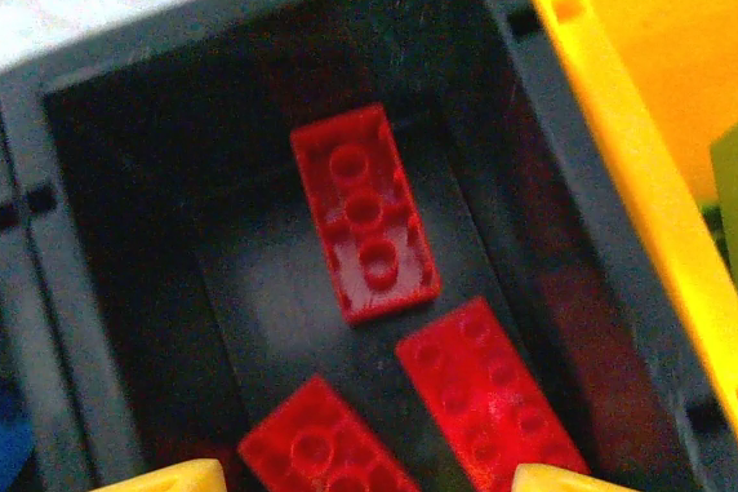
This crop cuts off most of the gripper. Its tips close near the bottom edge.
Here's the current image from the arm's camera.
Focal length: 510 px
To line the hand up with the red lego near (363, 207), how far left or right, and how far up or down?
Answer: Left: 0.2 cm, up: 2.8 cm
fingers to the yellow bin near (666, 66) how far
Answer: 18.7 cm
How far does the hand have to reach forward to get level with the red lego near (363, 207)?
Answer: 9.1 cm
